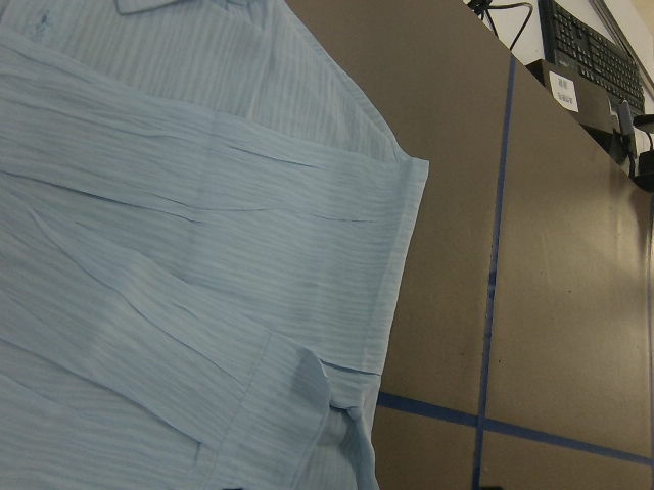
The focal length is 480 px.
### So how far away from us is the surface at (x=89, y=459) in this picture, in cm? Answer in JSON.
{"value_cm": 21.5}

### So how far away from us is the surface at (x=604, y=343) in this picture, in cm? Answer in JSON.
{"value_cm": 58.5}

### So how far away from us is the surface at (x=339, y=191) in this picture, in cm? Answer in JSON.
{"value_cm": 33.7}

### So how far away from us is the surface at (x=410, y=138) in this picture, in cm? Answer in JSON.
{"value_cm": 40.1}

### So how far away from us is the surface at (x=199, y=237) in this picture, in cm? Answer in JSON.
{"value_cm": 26.6}

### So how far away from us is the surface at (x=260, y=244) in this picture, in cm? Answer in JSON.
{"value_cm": 29.0}

